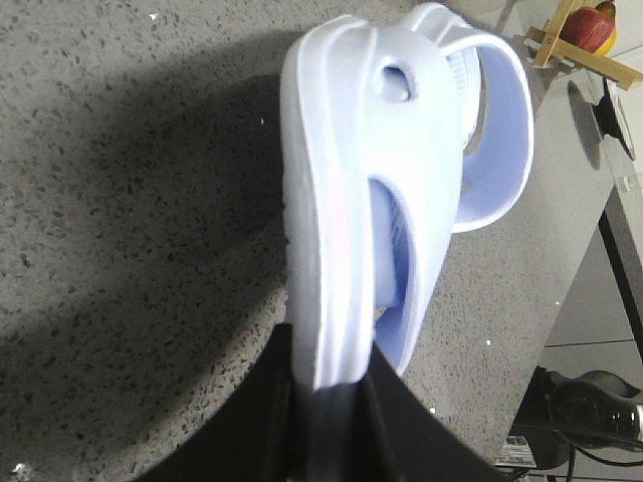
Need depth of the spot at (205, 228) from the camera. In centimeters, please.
The depth is 20.2 centimeters.

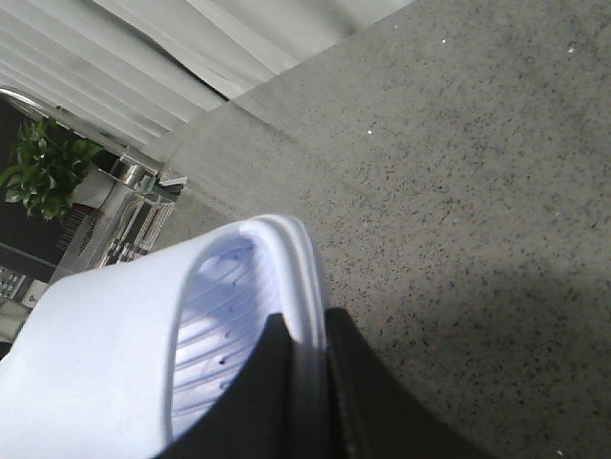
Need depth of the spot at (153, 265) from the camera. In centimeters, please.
The depth is 16.0 centimeters.

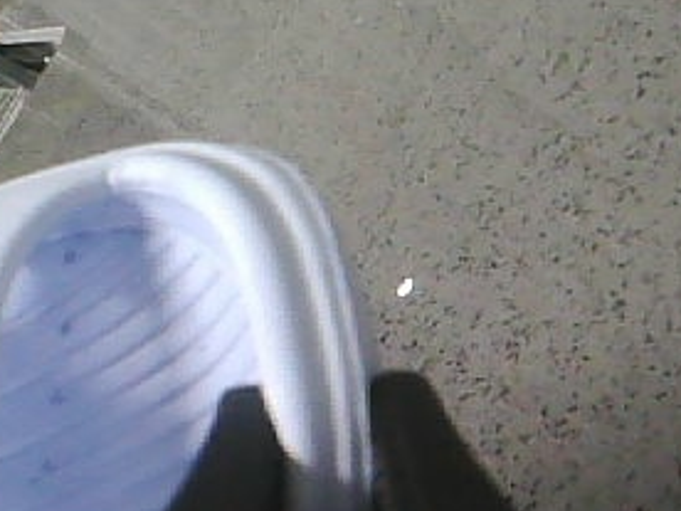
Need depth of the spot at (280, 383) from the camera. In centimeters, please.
The depth is 10.3 centimeters.

